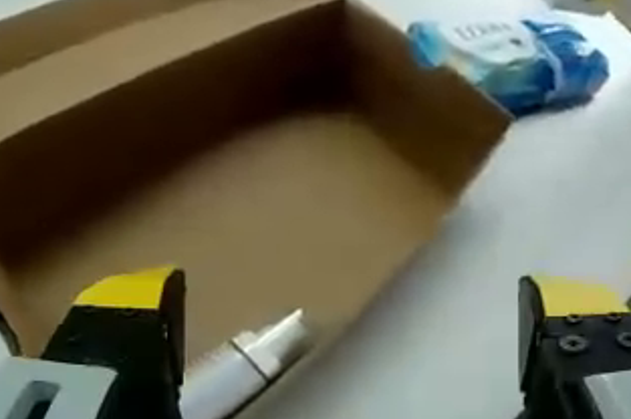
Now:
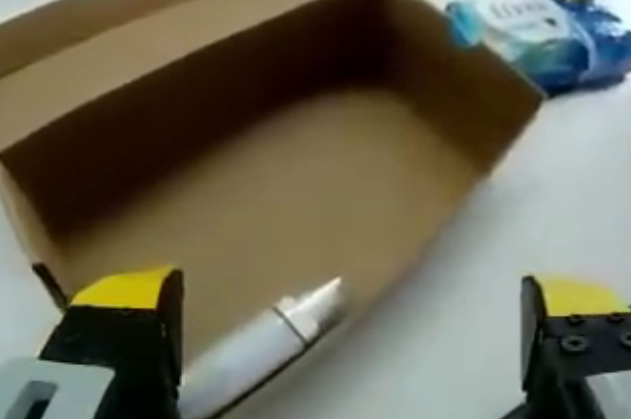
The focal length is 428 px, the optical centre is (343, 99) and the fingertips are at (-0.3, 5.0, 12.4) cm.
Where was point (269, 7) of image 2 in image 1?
[226, 27]
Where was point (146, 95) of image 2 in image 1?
[97, 118]
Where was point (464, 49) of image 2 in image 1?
[428, 70]
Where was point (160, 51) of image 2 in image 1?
[113, 71]
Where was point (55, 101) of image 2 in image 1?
[4, 122]
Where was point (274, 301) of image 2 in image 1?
[233, 335]
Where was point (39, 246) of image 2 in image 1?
out of view
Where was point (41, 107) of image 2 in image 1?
out of view
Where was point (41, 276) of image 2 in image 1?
out of view
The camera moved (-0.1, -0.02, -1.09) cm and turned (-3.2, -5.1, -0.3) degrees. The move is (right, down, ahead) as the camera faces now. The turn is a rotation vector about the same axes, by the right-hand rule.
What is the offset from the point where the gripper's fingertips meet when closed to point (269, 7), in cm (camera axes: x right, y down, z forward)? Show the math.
In image 1: (226, 27)
Lens distortion: small
Without the rotation = (226, 27) rotated by (3.2, 5.1, 0.3) degrees = (265, 3)
Parallax in x = 265 − 269 = -4 px, too small to triangulate
Depth ≈ 28.1 cm
Right of the camera ≈ -5.0 cm
Down from the camera ≈ -6.2 cm
From the fingertips = (right, down, depth) − fingertips = (-5.0, -6.2, 28.1) − (-0.3, 5.0, 12.4) = (-4.7, -11.2, 15.7) cm
Would the fingertips close on that exact spot? no
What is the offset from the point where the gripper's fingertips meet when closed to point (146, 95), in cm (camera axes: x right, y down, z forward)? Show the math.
In image 1: (97, 118)
Lens distortion: too large to triangulate
Depth ≈ 21.1 cm
Right of the camera ≈ -10.5 cm
Down from the camera ≈ -0.2 cm
From the fingertips = (right, down, depth) − fingertips = (-10.5, -0.2, 21.1) − (-0.3, 5.0, 12.4) = (-10.2, -5.2, 8.7) cm
Would the fingertips close on that exact spot? no
